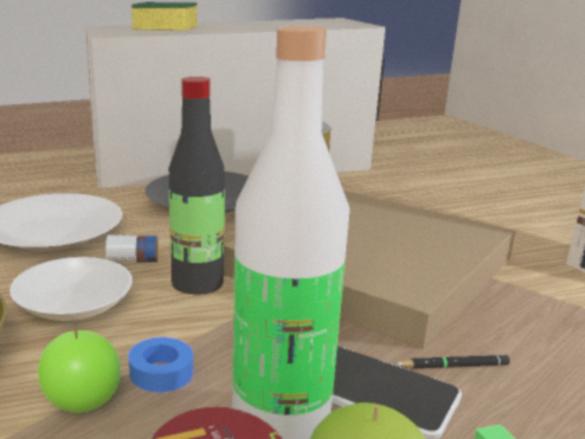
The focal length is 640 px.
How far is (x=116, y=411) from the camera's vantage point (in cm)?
50.8

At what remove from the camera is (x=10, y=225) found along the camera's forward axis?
2.737ft

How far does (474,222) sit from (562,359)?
23.6 cm

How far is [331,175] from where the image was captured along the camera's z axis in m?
0.424

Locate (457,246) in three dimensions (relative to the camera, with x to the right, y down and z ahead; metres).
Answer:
(0.181, 0.031, 0.766)

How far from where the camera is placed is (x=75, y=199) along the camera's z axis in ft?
2.974

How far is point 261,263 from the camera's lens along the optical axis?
424 mm

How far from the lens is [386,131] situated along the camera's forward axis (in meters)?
1.414

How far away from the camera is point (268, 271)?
42.4 centimetres

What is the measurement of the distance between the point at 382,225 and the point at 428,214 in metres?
0.075

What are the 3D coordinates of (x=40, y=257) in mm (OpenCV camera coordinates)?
(-313, 48, 765)

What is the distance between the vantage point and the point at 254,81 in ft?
3.388

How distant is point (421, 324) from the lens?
0.625m

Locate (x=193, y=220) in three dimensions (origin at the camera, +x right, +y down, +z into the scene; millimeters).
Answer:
(-104, 1, 670)

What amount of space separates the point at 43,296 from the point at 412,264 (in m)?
0.398
